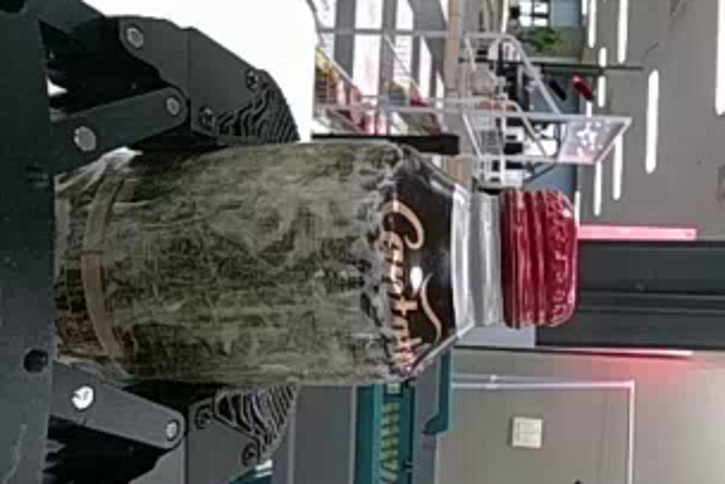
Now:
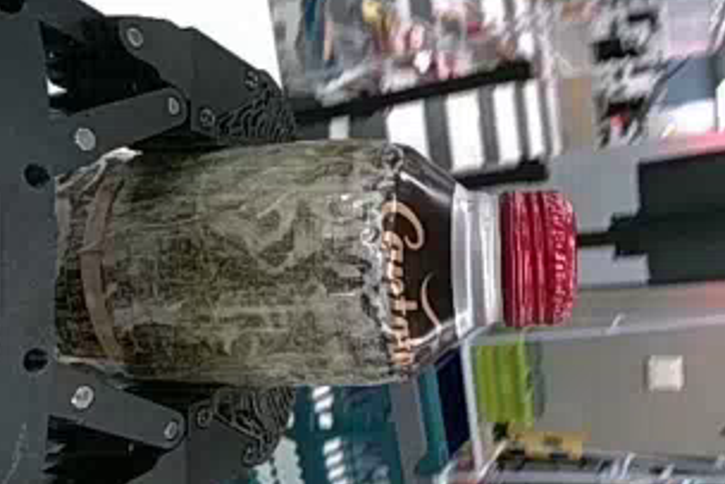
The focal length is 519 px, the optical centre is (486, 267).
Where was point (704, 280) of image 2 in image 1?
[580, 344]
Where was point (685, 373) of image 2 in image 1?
[544, 433]
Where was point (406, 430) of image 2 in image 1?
[426, 394]
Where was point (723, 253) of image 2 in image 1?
[599, 323]
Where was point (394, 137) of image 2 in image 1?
hidden
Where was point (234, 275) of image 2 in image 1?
moved
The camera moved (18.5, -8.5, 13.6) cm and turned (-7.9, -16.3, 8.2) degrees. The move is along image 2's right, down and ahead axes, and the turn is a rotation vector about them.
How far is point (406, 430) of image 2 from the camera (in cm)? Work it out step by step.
In image 1: (426, 394)
Lens distortion: small
Corrected for the turn = (426, 394) rotated by (7.9, 16.3, -8.2) degrees = (588, 318)
Disparity in x = 588 - 406 = 182 px
Pixels from centre = 588 - 486 = 102 px
Depth = (focal length * move right - pixels from centre * move ahead) / disparity = (519 * 18.5 - 102 * 13.6) / 182 = (9601.5 - 1387.2) / 182 = 8214.3 / 182 = 45.1 cm
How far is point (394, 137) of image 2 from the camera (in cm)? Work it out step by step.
In image 1: hidden, so can't triangulate
Estimated depth ≈ 263.7 cm
